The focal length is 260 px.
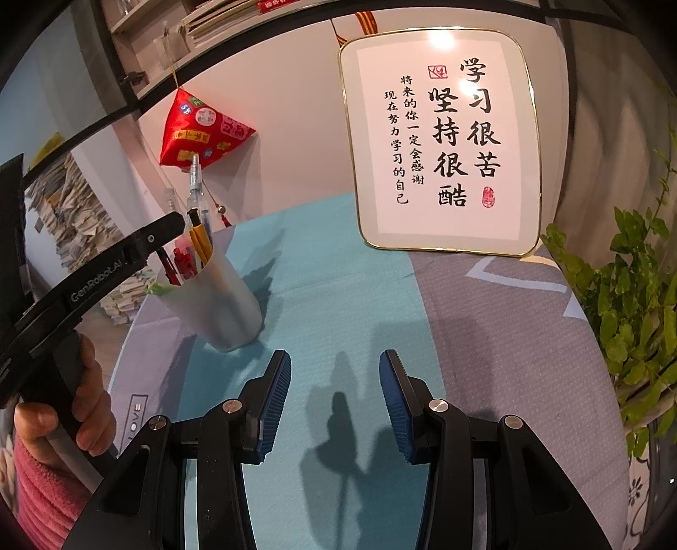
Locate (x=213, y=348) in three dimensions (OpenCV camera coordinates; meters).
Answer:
(-0.132, 0.064, 0.253)

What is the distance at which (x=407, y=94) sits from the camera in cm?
19.1

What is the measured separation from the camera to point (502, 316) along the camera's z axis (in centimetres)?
18.6

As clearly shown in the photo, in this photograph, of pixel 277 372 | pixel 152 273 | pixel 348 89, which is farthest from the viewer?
pixel 152 273

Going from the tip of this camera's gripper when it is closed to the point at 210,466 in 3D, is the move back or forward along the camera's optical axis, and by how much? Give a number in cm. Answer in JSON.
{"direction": "back", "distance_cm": 8.0}

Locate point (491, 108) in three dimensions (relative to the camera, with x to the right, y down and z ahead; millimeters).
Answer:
(142, -165, 165)

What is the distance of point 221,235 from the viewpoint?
0.415 metres

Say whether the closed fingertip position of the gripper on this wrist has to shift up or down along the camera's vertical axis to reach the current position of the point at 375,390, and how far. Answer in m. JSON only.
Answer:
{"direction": "down", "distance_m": 0.039}

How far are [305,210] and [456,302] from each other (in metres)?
0.267

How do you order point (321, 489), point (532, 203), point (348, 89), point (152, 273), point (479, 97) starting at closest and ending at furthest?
point (321, 489) < point (479, 97) < point (532, 203) < point (348, 89) < point (152, 273)

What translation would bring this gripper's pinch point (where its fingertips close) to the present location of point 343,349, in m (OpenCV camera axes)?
(0.005, 0.014, 0.084)

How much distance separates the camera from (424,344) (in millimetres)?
195

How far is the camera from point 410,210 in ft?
0.802

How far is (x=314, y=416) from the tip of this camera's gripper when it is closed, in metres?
0.081

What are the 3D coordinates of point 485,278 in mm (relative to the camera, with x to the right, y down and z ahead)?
(139, -10, 214)

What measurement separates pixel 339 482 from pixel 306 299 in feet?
0.568

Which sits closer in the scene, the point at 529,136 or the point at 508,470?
the point at 508,470

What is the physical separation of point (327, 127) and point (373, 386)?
504 mm

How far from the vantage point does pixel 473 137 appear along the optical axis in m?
0.186

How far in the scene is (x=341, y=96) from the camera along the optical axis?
418 mm

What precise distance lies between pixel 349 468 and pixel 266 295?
0.196m

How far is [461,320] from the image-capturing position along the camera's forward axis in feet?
0.646

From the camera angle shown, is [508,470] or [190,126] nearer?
[508,470]

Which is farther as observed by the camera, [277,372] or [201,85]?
[201,85]

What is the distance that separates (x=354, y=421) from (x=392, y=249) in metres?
0.175

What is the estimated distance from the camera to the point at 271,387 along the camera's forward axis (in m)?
0.087

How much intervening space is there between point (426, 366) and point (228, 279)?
0.580 ft
